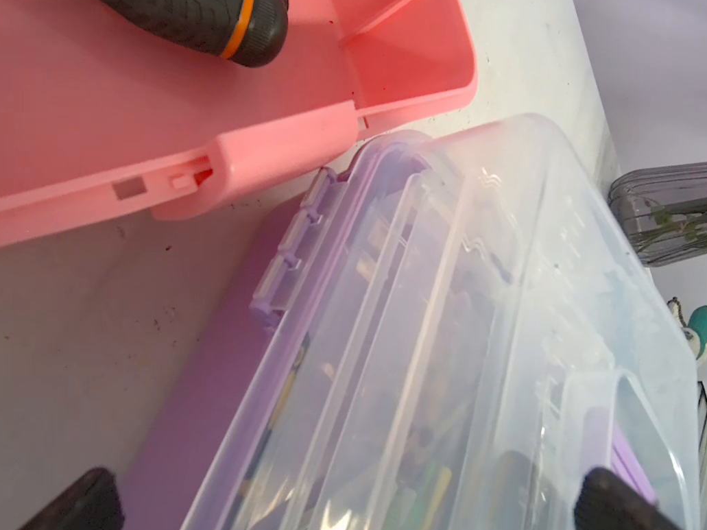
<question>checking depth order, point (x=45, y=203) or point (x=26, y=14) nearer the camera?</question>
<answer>The closer one is point (x=45, y=203).</answer>
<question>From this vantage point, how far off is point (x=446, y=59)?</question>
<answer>Looks like 221 mm.</answer>
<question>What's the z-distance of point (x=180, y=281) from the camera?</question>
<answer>Around 177 mm.</answer>
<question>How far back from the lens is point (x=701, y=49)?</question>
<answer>It's about 531 mm away.</answer>
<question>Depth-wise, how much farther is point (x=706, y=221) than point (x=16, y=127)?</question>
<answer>About 320 mm further away.</answer>
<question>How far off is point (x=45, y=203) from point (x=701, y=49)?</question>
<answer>Somewhere around 690 mm.</answer>
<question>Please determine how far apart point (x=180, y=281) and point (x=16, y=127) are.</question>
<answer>Estimated: 70 mm.</answer>
